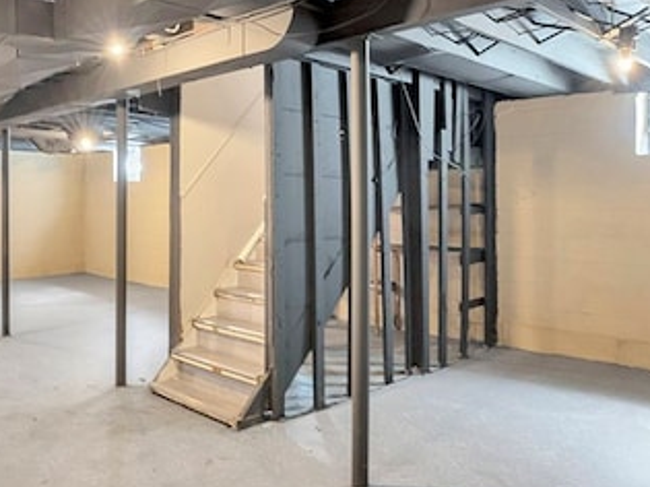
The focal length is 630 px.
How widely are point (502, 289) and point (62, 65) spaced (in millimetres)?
4172

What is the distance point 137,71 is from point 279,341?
185 cm

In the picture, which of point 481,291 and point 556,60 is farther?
point 481,291

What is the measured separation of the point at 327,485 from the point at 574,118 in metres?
3.89

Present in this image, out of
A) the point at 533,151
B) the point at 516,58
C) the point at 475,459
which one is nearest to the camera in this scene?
the point at 475,459

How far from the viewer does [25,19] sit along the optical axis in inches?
103

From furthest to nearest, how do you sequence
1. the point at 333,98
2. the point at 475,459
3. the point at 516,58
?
the point at 516,58, the point at 333,98, the point at 475,459

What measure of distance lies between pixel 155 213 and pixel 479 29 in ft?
21.8

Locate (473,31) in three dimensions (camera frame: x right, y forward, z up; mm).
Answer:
(779, 3703, 1166)

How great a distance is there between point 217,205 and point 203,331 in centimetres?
95

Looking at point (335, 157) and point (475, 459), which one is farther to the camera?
point (335, 157)

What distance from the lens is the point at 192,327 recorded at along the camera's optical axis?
4173 millimetres

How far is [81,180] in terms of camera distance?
34.3ft

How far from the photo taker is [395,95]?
4.73m

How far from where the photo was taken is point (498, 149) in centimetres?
589

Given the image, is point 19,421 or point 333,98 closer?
point 19,421

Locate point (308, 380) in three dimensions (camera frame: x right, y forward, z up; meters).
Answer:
(-0.15, 4.56, -0.98)

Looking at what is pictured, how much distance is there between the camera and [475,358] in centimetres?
536

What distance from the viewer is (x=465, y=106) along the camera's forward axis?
5.29 m

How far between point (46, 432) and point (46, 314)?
12.2 ft

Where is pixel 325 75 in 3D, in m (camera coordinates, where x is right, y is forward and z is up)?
(-0.03, 3.92, 1.03)

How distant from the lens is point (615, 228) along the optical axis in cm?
536

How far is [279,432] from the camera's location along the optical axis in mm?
3433
